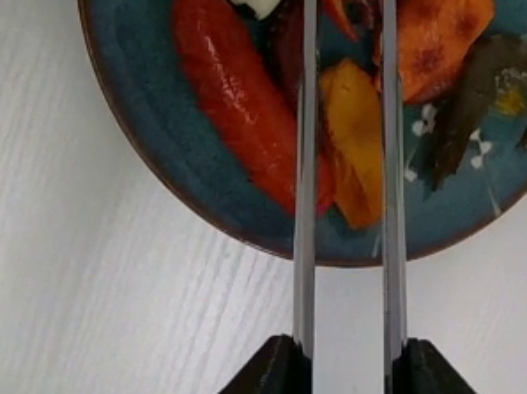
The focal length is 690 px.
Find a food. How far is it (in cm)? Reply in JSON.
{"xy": [239, 83], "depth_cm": 24.9}
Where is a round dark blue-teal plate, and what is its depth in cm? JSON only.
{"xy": [158, 83], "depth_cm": 25.4}
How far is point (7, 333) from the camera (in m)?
0.283
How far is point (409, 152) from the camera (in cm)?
30.4
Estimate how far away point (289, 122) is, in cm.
26.0
